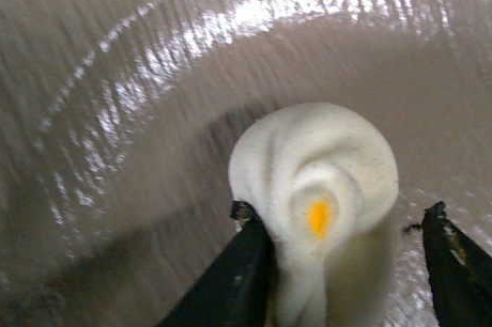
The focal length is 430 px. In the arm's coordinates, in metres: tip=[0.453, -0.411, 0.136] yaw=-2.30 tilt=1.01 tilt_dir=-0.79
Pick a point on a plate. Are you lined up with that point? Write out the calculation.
Plate: at (199, 3)
Spot straight below the gripper: (341, 225)
Gap right in the picture ≈ -0.041 m
Gap up in the picture ≈ 0.060 m
Picture right, in the arm's axes = (cos(yaw), sin(yaw)) = (cos(-2.30), sin(-2.30)) = (-0.666, -0.746)
Picture up, in the arm's axes = (-sin(yaw), cos(yaw)) = (0.746, -0.666)
Move = gap right × picture right + gap up × picture up = -0.041 × (-0.666, -0.746) + 0.060 × (0.746, -0.666) = (0.072, -0.009) m
New position = tip + move = (0.453, -0.411) + (0.072, -0.009) = (0.525, -0.420) m
Length of the move = √(0.072² + (-0.009)²) = 0.073 m
Lined up (within 0.02 m)? 0.073 ≥ 0.02, so no
